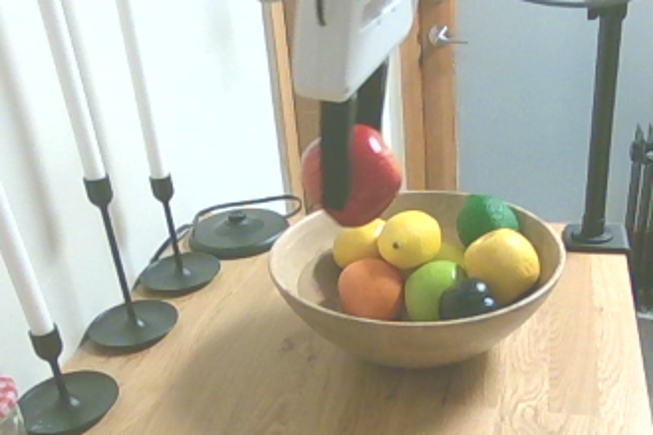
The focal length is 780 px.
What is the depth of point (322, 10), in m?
0.465
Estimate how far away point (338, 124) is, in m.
0.554
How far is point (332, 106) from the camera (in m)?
0.546
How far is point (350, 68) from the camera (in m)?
0.491
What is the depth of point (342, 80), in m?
0.486
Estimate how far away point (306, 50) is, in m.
0.481
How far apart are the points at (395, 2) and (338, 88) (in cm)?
12.7
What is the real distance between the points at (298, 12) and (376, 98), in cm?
15.8
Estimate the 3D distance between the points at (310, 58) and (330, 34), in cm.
2.0
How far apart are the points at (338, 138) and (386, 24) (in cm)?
8.7
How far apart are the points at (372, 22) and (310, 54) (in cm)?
6.4
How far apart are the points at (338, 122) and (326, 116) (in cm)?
0.9
